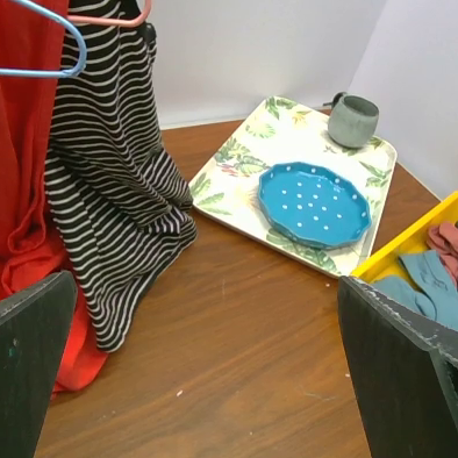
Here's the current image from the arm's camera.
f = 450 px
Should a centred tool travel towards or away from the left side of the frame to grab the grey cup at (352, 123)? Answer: away from
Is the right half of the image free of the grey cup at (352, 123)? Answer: no
